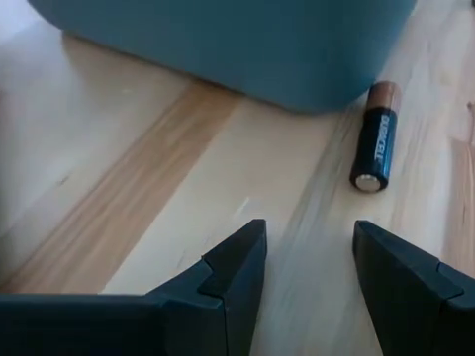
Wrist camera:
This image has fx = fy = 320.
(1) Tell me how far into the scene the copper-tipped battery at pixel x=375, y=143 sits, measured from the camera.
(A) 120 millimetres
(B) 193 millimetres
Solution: (A) 120 millimetres
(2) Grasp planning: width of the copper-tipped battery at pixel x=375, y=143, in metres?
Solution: 0.013 metres
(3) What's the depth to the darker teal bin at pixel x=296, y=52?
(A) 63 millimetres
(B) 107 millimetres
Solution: (B) 107 millimetres
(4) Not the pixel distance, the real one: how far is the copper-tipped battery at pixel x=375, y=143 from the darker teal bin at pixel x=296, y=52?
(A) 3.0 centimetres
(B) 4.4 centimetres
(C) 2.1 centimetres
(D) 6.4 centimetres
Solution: (B) 4.4 centimetres
